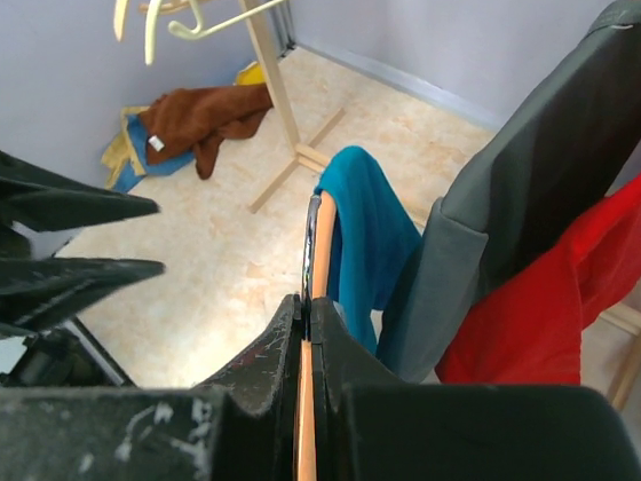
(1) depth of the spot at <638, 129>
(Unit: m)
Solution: 0.381
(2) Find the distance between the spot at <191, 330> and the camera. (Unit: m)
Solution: 0.694
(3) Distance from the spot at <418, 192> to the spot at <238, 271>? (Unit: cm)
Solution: 32.8
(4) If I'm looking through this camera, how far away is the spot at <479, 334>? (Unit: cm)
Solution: 34.7
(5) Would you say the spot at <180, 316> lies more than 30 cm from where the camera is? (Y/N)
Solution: Y
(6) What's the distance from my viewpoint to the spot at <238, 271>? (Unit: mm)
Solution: 734
